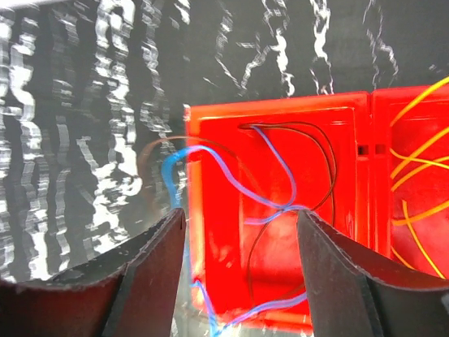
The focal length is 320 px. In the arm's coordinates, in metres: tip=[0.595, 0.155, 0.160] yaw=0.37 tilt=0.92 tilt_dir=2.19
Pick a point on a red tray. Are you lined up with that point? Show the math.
Red tray: pixel (218, 252)
Going straight down, the gripper lands at: (289, 196)
Offset right in the picture: about -0.048 m
Offset up in the picture: about -0.040 m
Picture right, in the arm's axes = (cos(yaw), sin(yaw)) = (cos(0.37), sin(0.37)) = (0.932, 0.362)
Picture up, in the arm's axes = (-sin(yaw), cos(yaw)) = (-0.362, 0.932)
Move = offset right * picture right + offset up * picture up = -0.048 * (0.932, 0.362) + (-0.040) * (-0.362, 0.932) = (-0.030, -0.055) m
Goal = tip + move = (0.595, 0.155) + (-0.030, -0.055) = (0.565, 0.100) m
Length of the move = sqrt((-0.030)^2 + (-0.055)^2) = 0.063 m
Lined up (within 0.02 m)? 0.063 >= 0.02, so no
